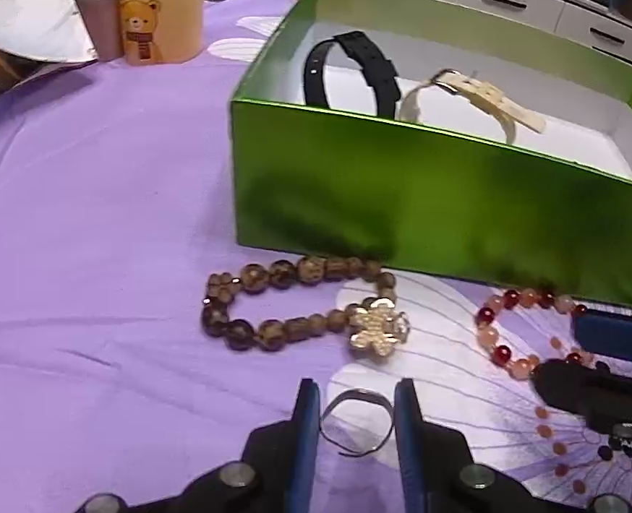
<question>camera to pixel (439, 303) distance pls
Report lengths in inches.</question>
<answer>7.3 inches</answer>
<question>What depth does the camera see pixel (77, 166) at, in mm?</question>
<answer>227 millimetres</answer>
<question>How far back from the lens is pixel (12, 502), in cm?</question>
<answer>11.0 centimetres</answer>
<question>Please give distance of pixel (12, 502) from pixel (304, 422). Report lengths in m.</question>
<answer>0.115 metres</answer>
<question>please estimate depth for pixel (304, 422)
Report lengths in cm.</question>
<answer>9.8 centimetres</answer>
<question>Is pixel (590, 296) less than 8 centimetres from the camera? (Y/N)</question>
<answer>N</answer>
